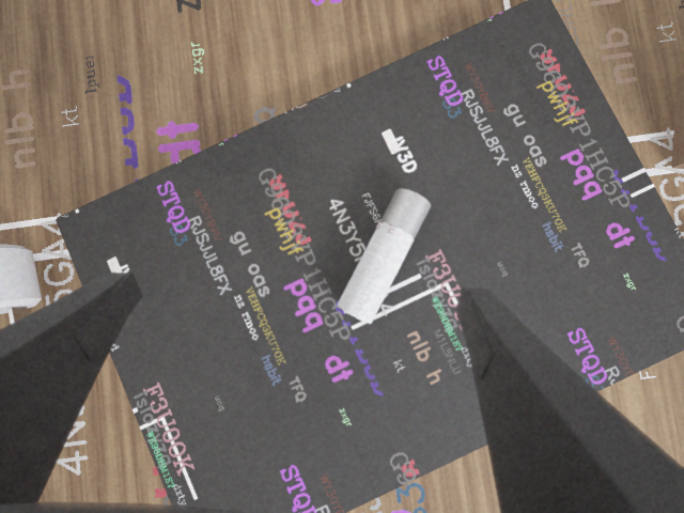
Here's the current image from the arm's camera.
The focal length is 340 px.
Estimate the distance between the camera and the book near (297, 227). [cm] Number only.
13.6
Estimate the distance between the camera and the battery near (384, 254). [cm] Number only.
12.0
Estimate the distance between the camera and point (2, 322). [cm] Number only.
14.5
Estimate the distance between the camera and point (78, 262). [cm] Number only.
13.7
Estimate the distance between the camera and point (569, 305). [cm] Number only.
13.2
Estimate the distance between the camera and point (354, 207). [cm] Number only.
13.6
Could you tell me how far apart the book near (297, 227) and the battery near (384, 254) really are? [cm] Number only.
3.8
what's the real distance point (569, 305) to point (530, 168)
[cm] Number only.
5.6
